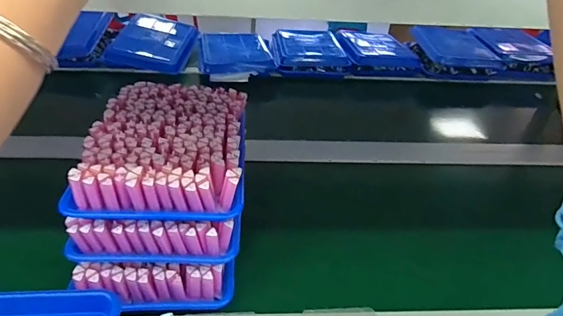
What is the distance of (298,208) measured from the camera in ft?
3.070

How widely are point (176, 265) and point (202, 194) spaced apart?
5.48 inches

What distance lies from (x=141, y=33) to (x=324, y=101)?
26.72 inches

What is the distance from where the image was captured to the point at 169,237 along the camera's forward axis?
56.6cm

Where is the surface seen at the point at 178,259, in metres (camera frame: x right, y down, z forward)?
(-0.153, 0.151, 0.588)

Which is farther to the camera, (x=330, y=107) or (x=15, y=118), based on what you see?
(x=330, y=107)

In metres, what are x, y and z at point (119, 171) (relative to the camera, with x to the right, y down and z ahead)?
(-0.220, 0.018, 0.538)

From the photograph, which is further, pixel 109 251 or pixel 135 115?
pixel 135 115

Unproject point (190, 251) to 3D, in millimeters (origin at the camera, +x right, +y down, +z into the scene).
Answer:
(-133, 138, 582)

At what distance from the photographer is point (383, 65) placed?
1.344 m

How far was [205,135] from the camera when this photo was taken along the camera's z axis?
24.62 inches

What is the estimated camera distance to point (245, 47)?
52.93 inches

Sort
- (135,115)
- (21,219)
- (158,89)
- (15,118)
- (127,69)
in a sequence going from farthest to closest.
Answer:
(127,69) → (21,219) → (158,89) → (135,115) → (15,118)

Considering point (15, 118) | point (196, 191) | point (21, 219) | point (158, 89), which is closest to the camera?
point (15, 118)

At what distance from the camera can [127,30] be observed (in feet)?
4.371

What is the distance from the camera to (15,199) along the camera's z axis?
2.742ft

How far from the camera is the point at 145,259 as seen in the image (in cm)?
58.9

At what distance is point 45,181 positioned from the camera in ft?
2.826

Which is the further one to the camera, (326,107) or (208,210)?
(326,107)

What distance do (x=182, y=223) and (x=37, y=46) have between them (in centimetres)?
38.5

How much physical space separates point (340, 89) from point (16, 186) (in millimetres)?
1002

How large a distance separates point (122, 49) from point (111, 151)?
89.8 cm

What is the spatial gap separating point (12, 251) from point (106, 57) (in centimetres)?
73.4
